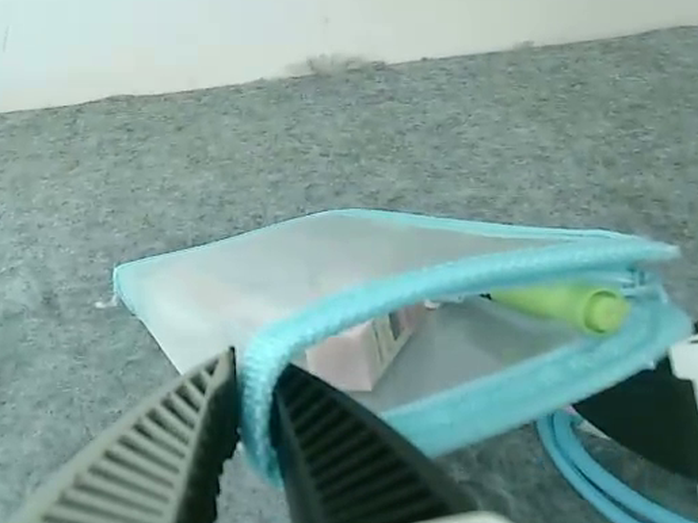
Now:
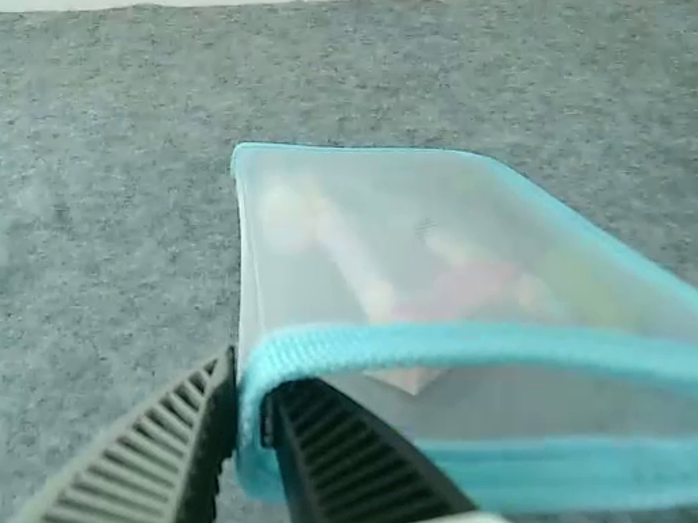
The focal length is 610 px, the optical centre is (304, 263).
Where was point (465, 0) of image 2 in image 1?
[415, 66]
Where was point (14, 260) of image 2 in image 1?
[5, 350]
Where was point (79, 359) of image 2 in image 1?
[71, 441]
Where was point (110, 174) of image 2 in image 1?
[93, 258]
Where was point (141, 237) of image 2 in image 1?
[126, 317]
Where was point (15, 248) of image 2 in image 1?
[6, 338]
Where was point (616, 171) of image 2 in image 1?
[566, 213]
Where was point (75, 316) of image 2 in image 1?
[66, 398]
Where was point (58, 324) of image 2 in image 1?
[51, 408]
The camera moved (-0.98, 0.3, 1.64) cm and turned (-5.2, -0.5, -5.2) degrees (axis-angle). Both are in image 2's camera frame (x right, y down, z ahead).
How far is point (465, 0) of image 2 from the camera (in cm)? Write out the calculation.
In image 1: (415, 66)
Lens distortion: small
With the camera's turn undone = (415, 66) rotated by (5.2, 0.5, 5.2) degrees = (445, 14)
Disparity in x = 445 - 465 = -20 px
Pixels from centre = 445 - 304 = 141 px
Depth = (focal length * move right - pixels from centre * move ahead) / disparity = (610 * (-0.98) - 141 * 1.64) / (-20) = (-597.8 - 231.24) / (-20) = -829.04 / (-20) = 41.5 cm
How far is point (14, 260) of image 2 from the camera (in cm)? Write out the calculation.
In image 1: (5, 350)
Lens distortion: small
With the camera's turn undone = (5, 350) rotated by (5.2, 0.5, 5.2) degrees = (9, 267)
Disparity in y = 267 - 260 = 7 px, too small to triangulate
Depth ~ 27.3 cm
